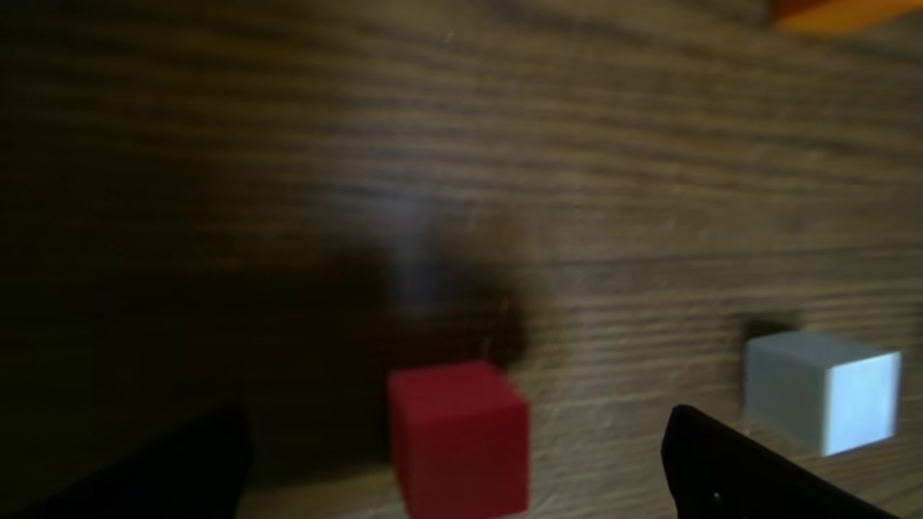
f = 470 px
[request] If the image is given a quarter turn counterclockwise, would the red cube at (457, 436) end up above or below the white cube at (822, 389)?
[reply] below
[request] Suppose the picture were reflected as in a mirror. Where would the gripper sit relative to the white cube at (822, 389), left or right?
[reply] right
